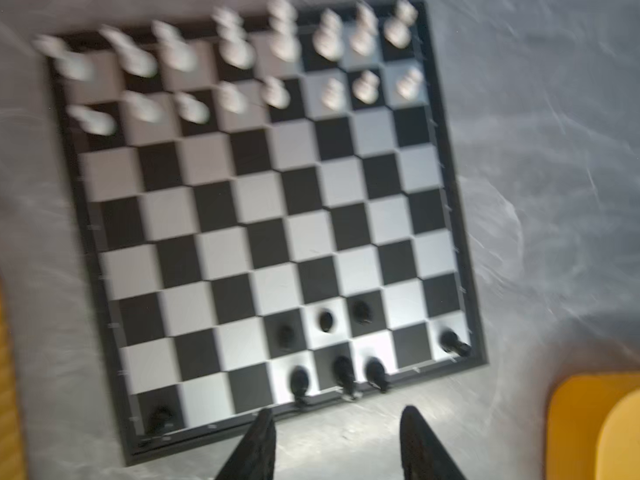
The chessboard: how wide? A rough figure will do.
about 31 cm
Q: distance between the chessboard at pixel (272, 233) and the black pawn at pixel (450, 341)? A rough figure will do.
about 18 cm
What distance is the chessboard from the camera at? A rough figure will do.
about 25 cm
